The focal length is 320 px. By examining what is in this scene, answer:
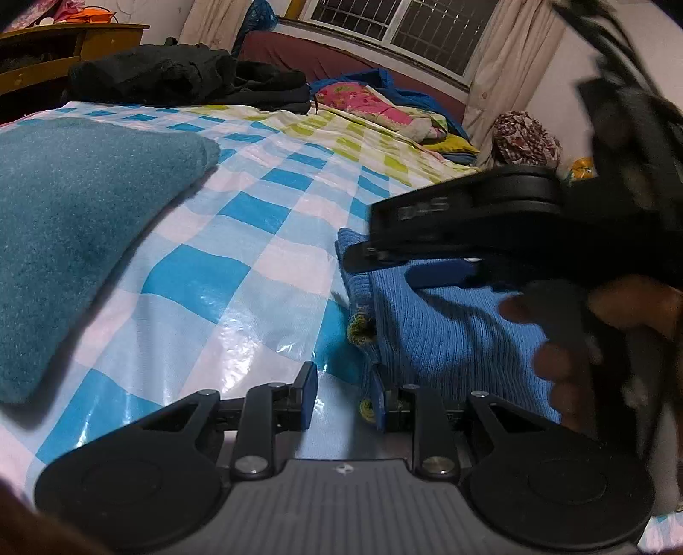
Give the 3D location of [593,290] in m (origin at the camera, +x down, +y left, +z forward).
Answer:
(-0.003, -0.095, 0.093)

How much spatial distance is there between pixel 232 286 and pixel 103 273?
80 mm

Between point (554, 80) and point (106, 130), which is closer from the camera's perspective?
point (106, 130)

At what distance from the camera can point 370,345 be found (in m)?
0.176

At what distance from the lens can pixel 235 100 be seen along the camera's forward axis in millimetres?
638

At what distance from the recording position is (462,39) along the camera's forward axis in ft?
5.144

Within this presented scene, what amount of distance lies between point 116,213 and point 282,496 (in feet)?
0.561

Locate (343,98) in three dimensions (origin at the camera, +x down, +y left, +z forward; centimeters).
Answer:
(-105.9, 0.6, 144.9)

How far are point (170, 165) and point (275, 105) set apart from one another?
0.638m

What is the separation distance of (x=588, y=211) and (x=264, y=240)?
0.212m

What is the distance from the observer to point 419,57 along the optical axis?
160.4 cm

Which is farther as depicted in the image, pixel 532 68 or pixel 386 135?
pixel 532 68

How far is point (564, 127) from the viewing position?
1.542 metres

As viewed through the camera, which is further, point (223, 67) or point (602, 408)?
point (223, 67)

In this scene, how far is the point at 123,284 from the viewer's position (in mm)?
154

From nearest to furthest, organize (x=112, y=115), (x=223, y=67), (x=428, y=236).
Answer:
1. (x=428, y=236)
2. (x=112, y=115)
3. (x=223, y=67)

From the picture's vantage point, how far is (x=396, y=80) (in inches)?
61.85

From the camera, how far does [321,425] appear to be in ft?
0.465

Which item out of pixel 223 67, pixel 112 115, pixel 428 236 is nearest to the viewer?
pixel 428 236

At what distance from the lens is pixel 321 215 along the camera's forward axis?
0.309 meters

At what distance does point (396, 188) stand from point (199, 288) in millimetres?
421

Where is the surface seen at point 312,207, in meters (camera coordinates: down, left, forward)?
(-0.092, 0.033, 0.315)

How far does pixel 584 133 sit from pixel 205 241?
225.9cm
